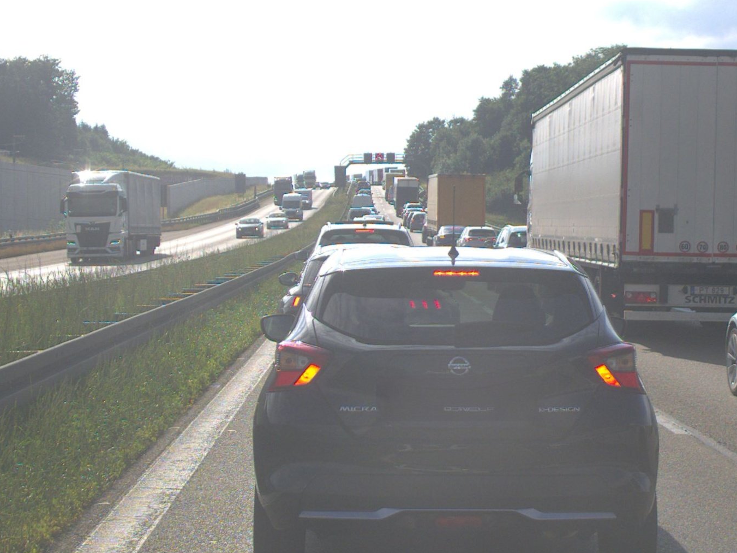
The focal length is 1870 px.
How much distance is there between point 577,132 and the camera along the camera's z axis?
3275 cm

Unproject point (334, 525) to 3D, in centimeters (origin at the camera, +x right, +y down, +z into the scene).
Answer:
(-14, 99, 748)

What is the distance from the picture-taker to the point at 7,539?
8710 mm

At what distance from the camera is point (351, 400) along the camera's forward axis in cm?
753

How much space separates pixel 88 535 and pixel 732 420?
7.56 meters

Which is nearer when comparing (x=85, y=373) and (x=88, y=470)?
(x=88, y=470)

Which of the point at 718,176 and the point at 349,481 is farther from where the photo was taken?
the point at 718,176

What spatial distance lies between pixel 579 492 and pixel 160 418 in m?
7.30

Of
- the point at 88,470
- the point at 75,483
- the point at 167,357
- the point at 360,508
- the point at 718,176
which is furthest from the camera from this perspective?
the point at 718,176

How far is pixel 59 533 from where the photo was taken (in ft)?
30.6

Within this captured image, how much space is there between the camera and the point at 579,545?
7405 mm

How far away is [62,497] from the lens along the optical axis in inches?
395

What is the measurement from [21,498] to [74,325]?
218 inches

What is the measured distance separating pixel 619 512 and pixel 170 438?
7.15m

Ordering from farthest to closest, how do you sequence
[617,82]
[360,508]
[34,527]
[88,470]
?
1. [617,82]
2. [88,470]
3. [34,527]
4. [360,508]

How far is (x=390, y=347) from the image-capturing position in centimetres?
744

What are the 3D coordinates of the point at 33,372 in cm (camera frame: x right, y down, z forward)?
(-204, 58, 1145)

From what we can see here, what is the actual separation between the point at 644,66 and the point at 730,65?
4.22 feet

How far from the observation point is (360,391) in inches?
296

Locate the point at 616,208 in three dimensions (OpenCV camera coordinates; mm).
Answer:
(3612, -979, 27164)

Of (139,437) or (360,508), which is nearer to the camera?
(360,508)

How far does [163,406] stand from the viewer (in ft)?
49.6

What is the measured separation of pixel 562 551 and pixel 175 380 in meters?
8.60
